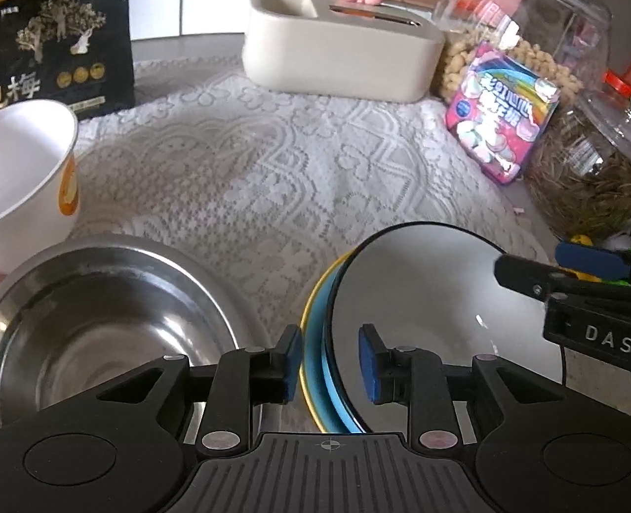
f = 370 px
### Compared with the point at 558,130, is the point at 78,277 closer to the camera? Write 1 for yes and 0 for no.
1

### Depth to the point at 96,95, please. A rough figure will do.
13 inches

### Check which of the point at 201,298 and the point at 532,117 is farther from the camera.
the point at 532,117

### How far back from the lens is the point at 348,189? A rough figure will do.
13 inches

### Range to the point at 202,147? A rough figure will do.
13 inches

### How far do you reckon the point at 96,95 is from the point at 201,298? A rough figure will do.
12 inches

